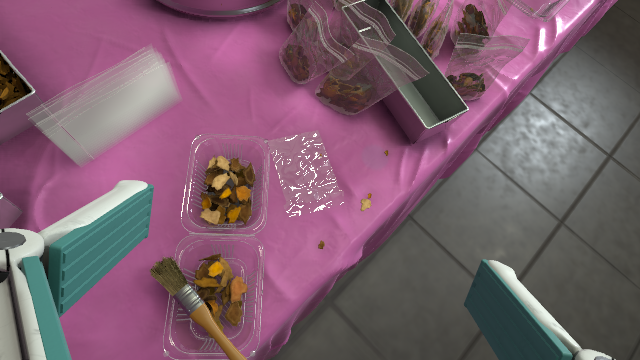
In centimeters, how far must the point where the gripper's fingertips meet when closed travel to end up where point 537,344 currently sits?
8.9

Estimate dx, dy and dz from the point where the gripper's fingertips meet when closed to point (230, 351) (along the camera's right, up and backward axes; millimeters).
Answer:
(-89, -144, -218)

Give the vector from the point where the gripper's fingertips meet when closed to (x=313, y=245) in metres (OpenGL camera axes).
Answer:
(-0.007, -0.053, -0.314)

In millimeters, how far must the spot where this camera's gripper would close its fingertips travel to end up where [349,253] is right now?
327

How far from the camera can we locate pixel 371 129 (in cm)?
56.0

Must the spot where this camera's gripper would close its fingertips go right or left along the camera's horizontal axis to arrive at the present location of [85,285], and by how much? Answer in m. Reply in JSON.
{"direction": "left", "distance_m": 0.073}

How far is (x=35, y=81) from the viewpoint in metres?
0.53

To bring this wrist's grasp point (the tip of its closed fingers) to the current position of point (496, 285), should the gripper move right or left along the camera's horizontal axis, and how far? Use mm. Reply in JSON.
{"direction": "right", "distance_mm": 72}

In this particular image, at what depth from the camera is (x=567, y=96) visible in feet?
5.32

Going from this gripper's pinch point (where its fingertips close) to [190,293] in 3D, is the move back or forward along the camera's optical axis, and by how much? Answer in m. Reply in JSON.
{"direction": "forward", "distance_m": 0.234}

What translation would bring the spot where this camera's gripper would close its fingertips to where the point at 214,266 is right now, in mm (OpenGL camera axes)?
(-121, -71, -276)

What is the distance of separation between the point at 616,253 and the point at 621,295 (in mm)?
147

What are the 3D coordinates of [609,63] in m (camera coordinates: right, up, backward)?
(1.299, 0.523, -1.726)

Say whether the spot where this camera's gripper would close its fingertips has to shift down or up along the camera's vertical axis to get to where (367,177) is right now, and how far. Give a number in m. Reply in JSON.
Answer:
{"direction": "up", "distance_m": 0.033}

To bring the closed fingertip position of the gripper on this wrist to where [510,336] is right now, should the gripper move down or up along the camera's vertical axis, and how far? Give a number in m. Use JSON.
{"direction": "down", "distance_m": 0.028}

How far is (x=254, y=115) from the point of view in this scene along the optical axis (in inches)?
21.50

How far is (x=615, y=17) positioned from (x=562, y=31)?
1.61 metres

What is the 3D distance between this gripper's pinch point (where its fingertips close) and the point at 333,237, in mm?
324

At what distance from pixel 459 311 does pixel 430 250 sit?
207mm

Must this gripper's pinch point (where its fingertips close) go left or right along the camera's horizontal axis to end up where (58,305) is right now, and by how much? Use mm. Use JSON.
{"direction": "left", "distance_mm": 74}
